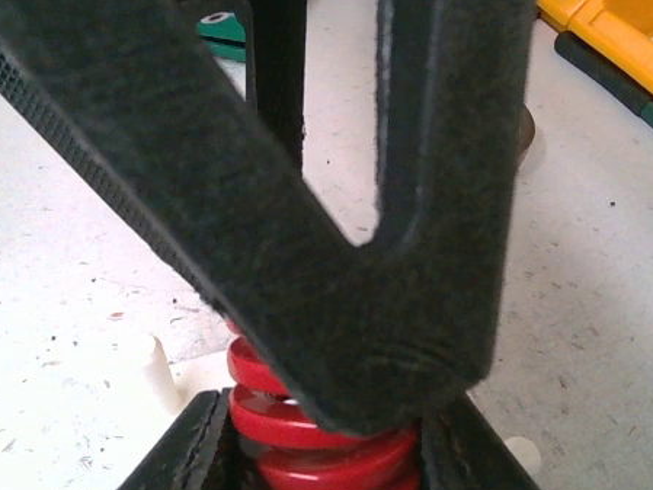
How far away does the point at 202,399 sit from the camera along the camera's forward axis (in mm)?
87

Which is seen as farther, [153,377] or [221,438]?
[153,377]

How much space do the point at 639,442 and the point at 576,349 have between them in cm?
5.2

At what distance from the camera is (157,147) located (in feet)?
0.158

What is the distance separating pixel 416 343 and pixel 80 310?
276mm

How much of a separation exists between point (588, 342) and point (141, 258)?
254 mm

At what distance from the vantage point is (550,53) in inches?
18.95

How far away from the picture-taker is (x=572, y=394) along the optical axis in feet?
0.970

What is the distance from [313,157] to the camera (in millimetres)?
384

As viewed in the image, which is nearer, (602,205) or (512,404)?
(512,404)

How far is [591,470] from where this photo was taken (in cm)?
27.4

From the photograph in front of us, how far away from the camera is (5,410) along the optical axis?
0.263 metres

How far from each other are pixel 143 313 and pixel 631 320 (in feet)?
0.895

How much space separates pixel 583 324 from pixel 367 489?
0.912 ft

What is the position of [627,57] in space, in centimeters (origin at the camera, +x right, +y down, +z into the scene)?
(23.0, -14.4, 42.8)

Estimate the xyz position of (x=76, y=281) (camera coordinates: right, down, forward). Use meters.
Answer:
(-0.138, 0.020, 0.308)

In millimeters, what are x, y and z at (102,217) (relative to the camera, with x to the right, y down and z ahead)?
(-135, -17, 336)

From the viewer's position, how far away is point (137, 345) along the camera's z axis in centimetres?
21.7

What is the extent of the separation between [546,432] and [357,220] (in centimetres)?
15.6

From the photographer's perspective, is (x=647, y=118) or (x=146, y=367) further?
(x=647, y=118)

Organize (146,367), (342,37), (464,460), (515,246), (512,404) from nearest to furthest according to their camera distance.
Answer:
(464,460)
(146,367)
(512,404)
(515,246)
(342,37)

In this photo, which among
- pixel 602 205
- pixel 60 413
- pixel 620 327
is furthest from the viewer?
pixel 602 205

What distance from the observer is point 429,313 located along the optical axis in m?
0.060
